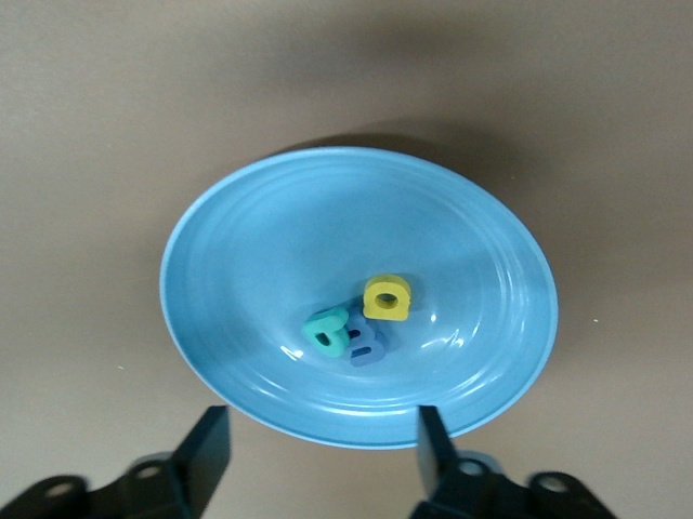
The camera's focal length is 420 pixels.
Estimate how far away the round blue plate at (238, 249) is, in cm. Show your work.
Real size ≈ 18.9 cm
Edges: (161, 273), (557, 323)
Apparent size = sqrt((557 - 161)^2 + (323 - 273)^2) = 399 px
Distance = focal length * real size / apparent size = 420 * 18.9 / 399 = 19.9 cm
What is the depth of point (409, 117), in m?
0.175
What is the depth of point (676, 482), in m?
0.292
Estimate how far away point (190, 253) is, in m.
0.206
